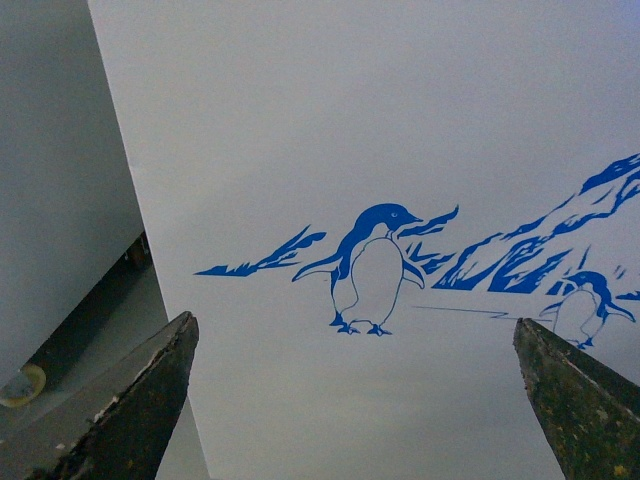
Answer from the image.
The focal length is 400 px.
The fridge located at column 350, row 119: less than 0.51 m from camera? Yep.
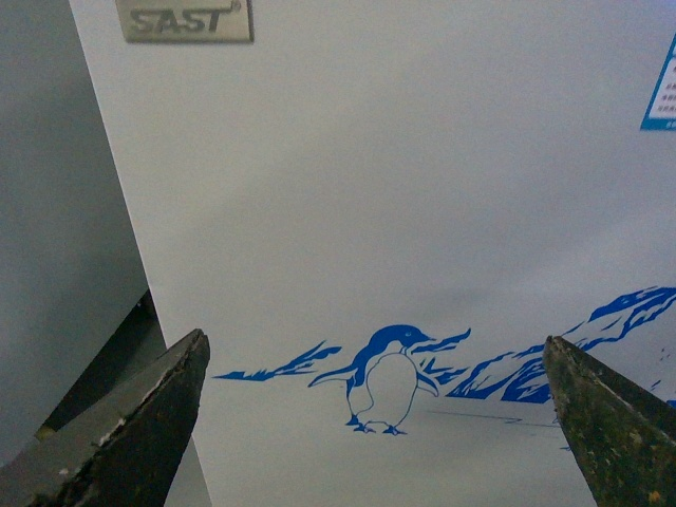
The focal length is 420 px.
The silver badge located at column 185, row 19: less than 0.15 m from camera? Nope.
